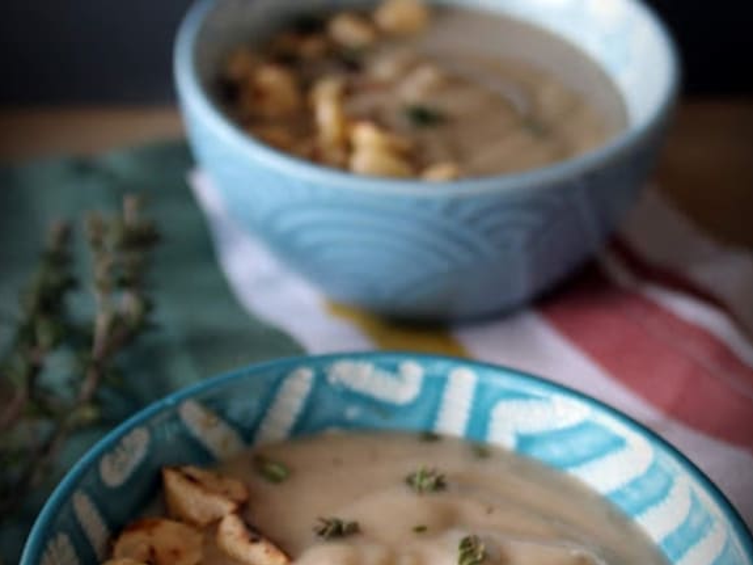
the roasted nut piece near [163, 547] compared to the striped kitchen towel, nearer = the roasted nut piece
the thyme sprig near [34, 351] z-depth = 0.50 metres
